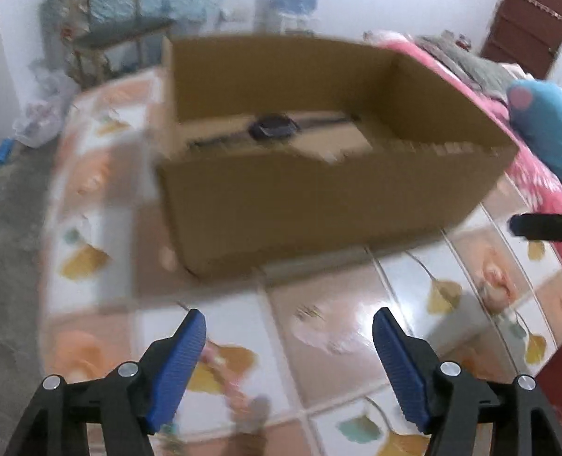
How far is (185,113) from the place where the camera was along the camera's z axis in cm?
31.6

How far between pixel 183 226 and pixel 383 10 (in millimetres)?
2334

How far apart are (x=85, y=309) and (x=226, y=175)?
0.157 m

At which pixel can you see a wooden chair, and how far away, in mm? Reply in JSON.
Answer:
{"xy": [115, 37], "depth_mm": 804}

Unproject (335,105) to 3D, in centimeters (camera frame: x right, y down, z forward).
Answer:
(7.4, -17.0, 37.0)

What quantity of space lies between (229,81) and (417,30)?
2437 millimetres

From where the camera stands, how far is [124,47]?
1303 millimetres

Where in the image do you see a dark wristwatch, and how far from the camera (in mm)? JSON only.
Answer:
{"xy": [271, 126], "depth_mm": 313}

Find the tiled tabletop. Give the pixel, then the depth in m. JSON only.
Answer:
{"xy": [335, 317], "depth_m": 0.201}

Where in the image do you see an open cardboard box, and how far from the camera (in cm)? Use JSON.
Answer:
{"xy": [316, 191], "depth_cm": 16.0}

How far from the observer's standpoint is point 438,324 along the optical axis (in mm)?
204

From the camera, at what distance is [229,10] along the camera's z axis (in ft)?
4.657

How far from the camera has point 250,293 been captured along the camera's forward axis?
0.205 meters

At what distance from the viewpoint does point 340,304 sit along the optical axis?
0.208 metres

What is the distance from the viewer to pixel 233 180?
0.135 metres

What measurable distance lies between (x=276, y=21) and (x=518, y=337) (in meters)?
1.869

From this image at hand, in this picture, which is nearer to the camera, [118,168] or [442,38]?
[118,168]

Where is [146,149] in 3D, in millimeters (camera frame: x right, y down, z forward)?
(-152, -89, 291)

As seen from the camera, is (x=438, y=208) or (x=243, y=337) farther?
(x=438, y=208)

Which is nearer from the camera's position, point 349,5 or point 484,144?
point 484,144

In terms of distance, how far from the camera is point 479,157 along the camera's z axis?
178mm

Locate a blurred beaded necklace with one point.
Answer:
[213, 438]
